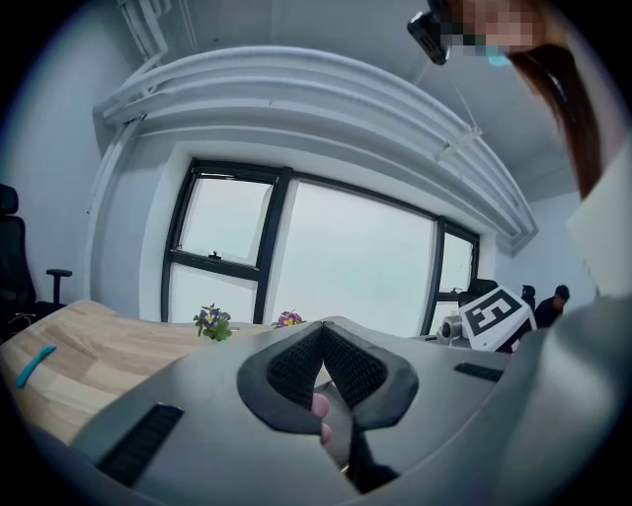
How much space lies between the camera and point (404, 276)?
131.6 centimetres

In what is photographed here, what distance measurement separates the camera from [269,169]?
1.117m

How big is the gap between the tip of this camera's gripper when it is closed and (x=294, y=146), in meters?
1.097

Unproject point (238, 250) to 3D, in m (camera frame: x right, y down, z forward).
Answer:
(-0.643, -0.011, 1.116)

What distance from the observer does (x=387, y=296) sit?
4.216ft

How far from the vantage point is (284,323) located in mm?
438

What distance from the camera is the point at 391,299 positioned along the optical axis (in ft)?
4.234

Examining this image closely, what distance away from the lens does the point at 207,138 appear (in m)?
0.787

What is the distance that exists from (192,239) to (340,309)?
142.1cm

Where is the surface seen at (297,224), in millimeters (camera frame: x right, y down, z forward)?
(-168, -221, 1194)

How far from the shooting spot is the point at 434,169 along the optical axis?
1003mm

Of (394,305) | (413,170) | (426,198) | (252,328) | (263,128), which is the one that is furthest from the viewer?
(394,305)

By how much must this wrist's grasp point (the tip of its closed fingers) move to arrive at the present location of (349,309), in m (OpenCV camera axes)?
(0.258, 0.450, 1.120)

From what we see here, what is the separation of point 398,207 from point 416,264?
23.58 inches

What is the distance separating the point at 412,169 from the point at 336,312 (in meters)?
1.363

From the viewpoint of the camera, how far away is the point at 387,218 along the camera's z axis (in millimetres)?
1306

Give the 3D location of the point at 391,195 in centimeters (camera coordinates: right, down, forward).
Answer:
(67.1, -52.1, 123.9)

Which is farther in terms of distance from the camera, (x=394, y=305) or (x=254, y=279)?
(x=394, y=305)

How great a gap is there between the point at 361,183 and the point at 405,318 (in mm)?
1366

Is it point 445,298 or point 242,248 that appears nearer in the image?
point 242,248

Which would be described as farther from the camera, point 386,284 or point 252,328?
point 386,284

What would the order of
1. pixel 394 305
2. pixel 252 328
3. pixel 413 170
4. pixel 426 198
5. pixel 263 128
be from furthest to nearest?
pixel 394 305, pixel 426 198, pixel 413 170, pixel 263 128, pixel 252 328

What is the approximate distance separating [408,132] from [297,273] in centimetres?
129.1

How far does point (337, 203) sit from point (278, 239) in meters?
0.582

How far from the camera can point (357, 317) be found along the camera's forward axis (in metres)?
1.240

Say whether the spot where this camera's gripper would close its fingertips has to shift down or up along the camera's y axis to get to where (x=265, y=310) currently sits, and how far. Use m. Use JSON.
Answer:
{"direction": "down", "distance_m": 0.402}

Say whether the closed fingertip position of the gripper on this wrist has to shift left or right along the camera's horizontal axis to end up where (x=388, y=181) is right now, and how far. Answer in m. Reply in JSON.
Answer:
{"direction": "right", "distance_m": 0.536}
